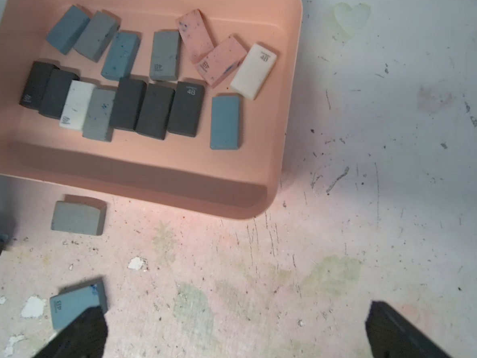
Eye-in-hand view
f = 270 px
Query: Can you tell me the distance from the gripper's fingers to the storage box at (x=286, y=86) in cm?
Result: approximately 18.3 centimeters
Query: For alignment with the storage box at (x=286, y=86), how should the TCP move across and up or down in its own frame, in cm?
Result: right 4.8 centimeters, up 3.6 centimeters
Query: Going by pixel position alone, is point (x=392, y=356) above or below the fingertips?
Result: below
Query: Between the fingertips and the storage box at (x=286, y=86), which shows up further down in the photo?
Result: the fingertips
